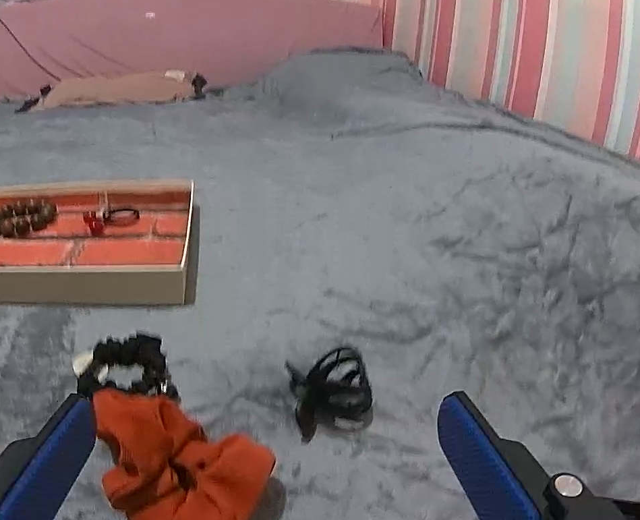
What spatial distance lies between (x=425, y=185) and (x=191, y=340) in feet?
1.291

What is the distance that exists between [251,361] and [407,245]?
233 millimetres

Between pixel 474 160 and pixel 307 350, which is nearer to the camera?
pixel 307 350

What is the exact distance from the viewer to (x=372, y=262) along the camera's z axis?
16.13 inches

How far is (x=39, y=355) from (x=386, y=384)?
9.61 inches

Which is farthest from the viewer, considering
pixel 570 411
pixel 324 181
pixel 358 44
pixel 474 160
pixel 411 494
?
pixel 358 44

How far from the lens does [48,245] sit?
377 millimetres

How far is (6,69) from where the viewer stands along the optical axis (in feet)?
4.794

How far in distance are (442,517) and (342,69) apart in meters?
1.691

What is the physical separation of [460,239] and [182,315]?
0.983ft

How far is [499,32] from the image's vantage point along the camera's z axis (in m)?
1.234

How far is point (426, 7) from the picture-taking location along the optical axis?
1.620m

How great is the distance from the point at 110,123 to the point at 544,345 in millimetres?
1146

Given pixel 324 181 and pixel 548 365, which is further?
pixel 324 181

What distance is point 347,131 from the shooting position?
912 mm

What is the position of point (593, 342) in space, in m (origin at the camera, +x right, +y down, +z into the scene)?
(0.249, 0.068, 0.310)

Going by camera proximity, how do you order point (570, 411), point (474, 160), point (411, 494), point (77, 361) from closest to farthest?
point (411, 494), point (77, 361), point (570, 411), point (474, 160)

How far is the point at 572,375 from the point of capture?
289 millimetres

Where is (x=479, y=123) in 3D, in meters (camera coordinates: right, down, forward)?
(0.282, -0.236, 0.665)

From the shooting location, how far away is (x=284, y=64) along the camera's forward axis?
66.97 inches

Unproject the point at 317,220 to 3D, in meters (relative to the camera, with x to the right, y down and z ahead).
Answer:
(-0.003, -0.047, 0.501)

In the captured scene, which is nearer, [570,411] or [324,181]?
[570,411]

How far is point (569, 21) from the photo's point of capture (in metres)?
0.932
